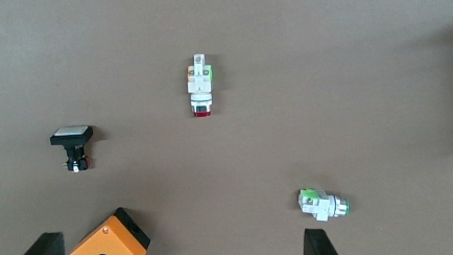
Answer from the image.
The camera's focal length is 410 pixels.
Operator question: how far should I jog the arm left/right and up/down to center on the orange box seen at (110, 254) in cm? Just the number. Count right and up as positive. -12.4, -18.8
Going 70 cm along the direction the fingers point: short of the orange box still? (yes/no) no
